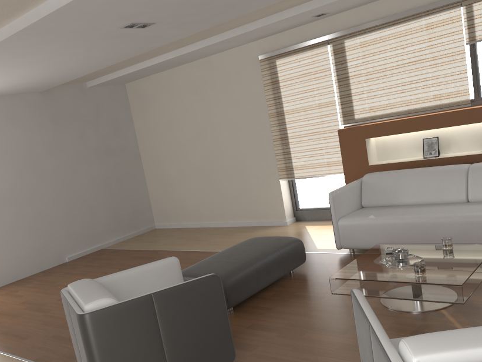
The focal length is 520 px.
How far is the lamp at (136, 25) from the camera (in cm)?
448.5
